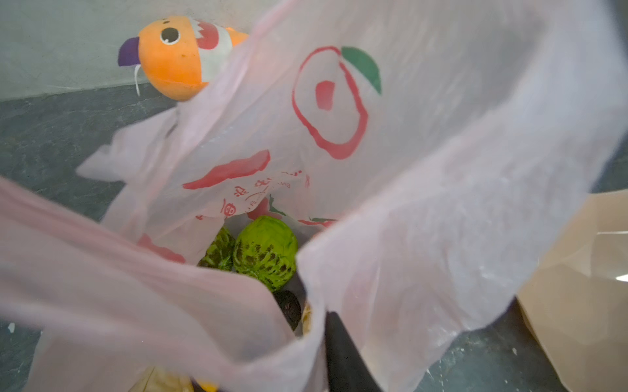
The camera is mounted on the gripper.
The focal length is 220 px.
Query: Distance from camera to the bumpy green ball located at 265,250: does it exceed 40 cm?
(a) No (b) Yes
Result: a
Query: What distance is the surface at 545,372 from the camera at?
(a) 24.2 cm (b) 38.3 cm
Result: a
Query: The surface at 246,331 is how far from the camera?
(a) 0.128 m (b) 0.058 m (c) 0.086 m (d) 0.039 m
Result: c
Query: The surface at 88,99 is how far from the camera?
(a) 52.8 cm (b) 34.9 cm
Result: b
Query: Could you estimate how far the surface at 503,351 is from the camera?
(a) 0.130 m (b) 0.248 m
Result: b
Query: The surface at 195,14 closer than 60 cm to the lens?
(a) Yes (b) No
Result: a
